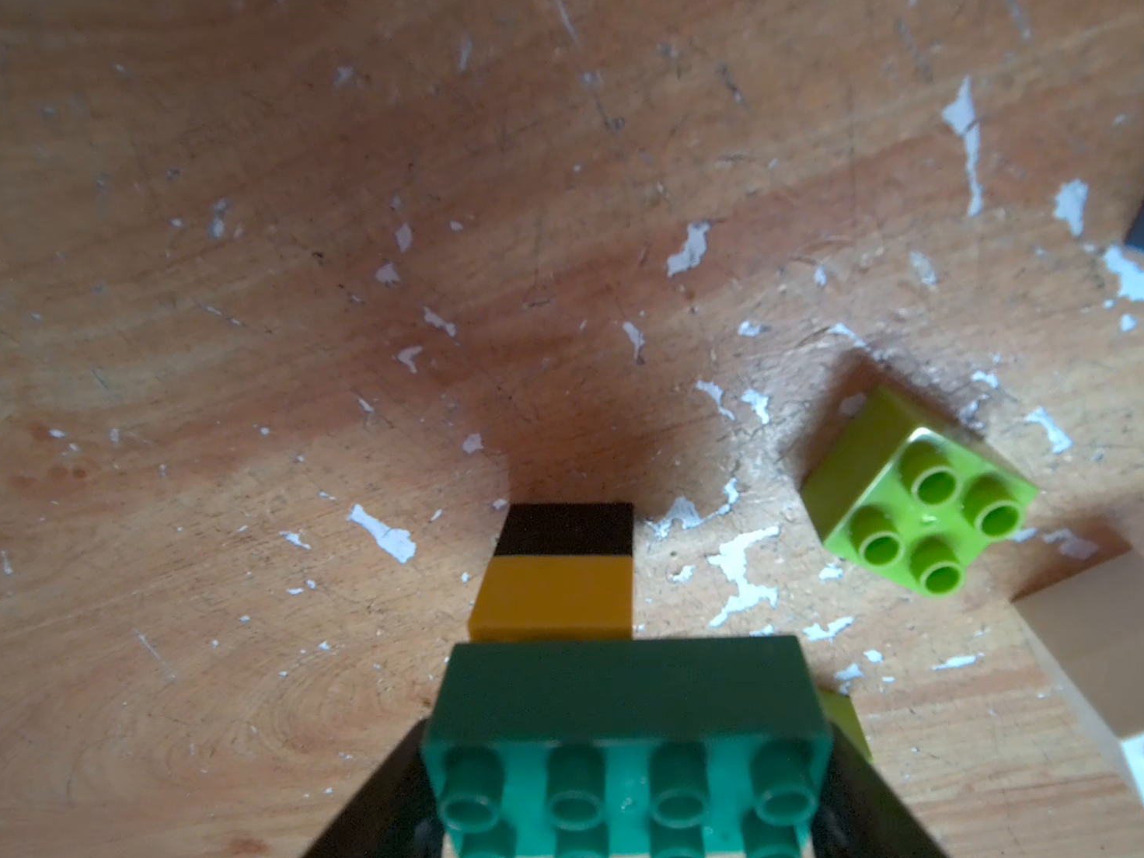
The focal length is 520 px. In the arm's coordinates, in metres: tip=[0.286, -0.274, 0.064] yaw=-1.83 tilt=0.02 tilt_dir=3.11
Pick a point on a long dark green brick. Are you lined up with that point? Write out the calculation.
Long dark green brick: pixel (621, 706)
Spot straight below the gripper: (621, 744)
Gap right in the picture ≈ 0.000 m
Gap up in the picture ≈ 0.016 m
Picture right, in the arm's axes = (cos(yaw), sin(yaw)) = (cos(-1.83), sin(-1.83)) = (-0.256, -0.967)
Picture up, in the arm's axes = (-sin(yaw), cos(yaw)) = (0.967, -0.256)
Move = gap right × picture right + gap up × picture up = 0.000 × (-0.256, -0.967) + 0.016 × (0.967, -0.256) = (0.015, -0.004) m
Target = tip + move = (0.286, -0.274) + (0.015, -0.004) = (0.301, -0.278) m
Distance to move = √(0.015² + (-0.004)²) = 0.016 m
Lined up (within 0.02 m)? 0.016 < 0.02, so yes
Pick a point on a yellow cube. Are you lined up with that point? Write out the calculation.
Yellow cube: pixel (552, 598)
Spot straight below the gripper: (621, 744)
Gap right in the picture ≈ -0.013 m
Gap up in the picture ≈ 0.015 m
Picture right, in the arm's axes = (cos(yaw), sin(yaw)) = (cos(-1.83), sin(-1.83)) = (-0.256, -0.967)
Picture up, in the arm's axes = (-sin(yaw), cos(yaw)) = (0.967, -0.256)
Move = gap right × picture right + gap up × picture up = -0.013 × (-0.256, -0.967) + 0.015 × (0.967, -0.256) = (0.018, 0.009) m
Target = tip + move = (0.286, -0.274) + (0.018, 0.009) = (0.304, -0.265) m
Distance to move = √(0.018² + 0.009²) = 0.02012 m
Lined up (within 0.02 m)? 0.02012 ≥ 0.02, so no
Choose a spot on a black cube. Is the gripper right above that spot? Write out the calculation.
Black cube: pixel (564, 530)
Spot straight below the gripper: (621, 744)
Gap right in the picture ≈ -0.013 m
Gap up in the picture ≈ 0.016 m
Picture right, in the arm's axes = (cos(yaw), sin(yaw)) = (cos(-1.83), sin(-1.83)) = (-0.256, -0.967)
Picture up, in the arm's axes = (-sin(yaw), cos(yaw)) = (0.967, -0.256)
Move = gap right × picture right + gap up × picture up = -0.013 × (-0.256, -0.967) + 0.016 × (0.967, -0.256) = (0.019, 0.008) m
Target = tip + move = (0.286, -0.274) + (0.019, 0.008) = (0.305, -0.266) m
Distance to move = √(0.019² + 0.008²) = 0.021 m
Lined up (within 0.02 m)? 0.021 ≥ 0.02, so no
